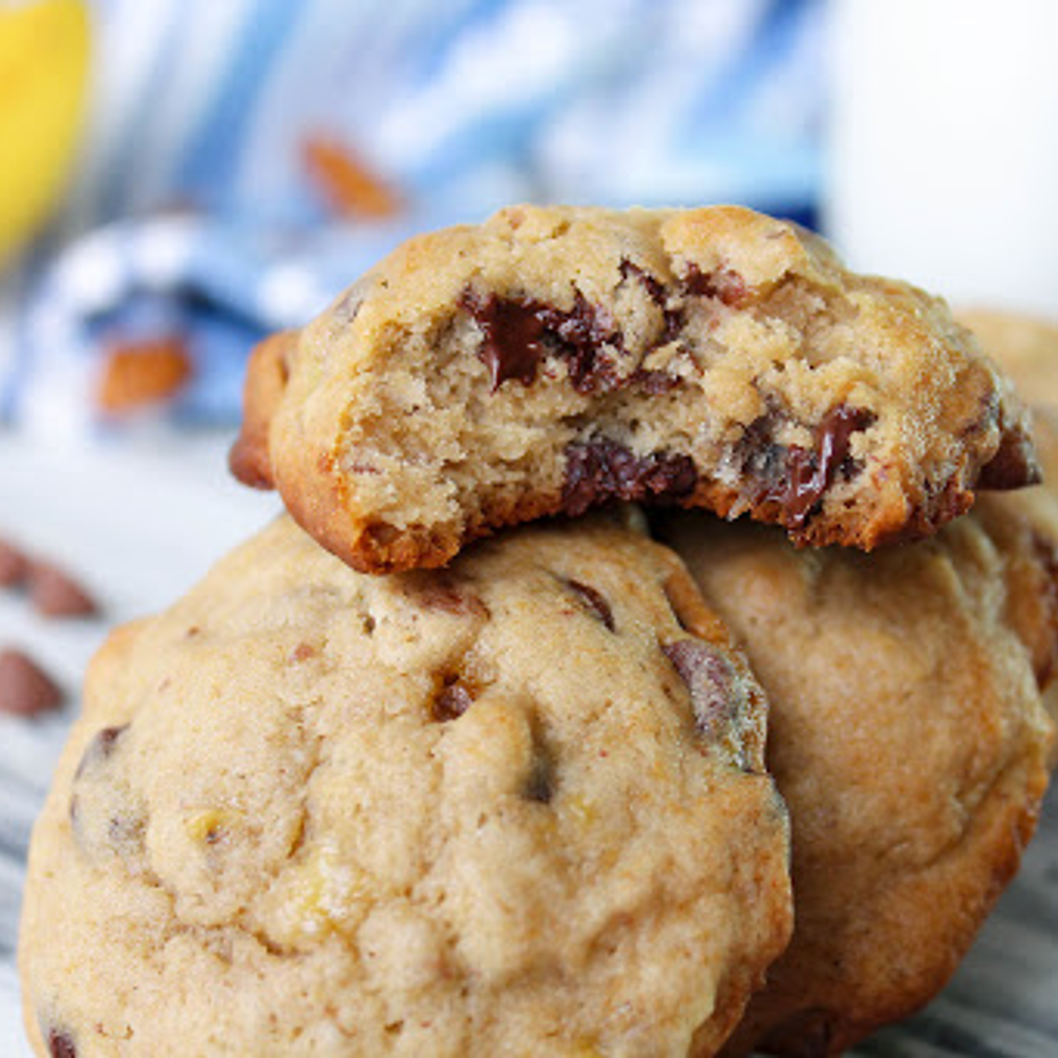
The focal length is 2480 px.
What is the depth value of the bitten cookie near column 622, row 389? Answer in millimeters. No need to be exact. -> 206
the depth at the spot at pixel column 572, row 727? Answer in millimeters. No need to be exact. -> 197
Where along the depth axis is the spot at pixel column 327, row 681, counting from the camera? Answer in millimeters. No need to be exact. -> 202
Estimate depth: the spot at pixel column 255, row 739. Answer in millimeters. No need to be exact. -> 200
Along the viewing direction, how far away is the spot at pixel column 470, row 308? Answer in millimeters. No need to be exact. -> 203
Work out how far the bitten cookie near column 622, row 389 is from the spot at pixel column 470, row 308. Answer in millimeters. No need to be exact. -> 14
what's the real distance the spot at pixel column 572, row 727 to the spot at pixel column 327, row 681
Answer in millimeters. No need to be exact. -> 21
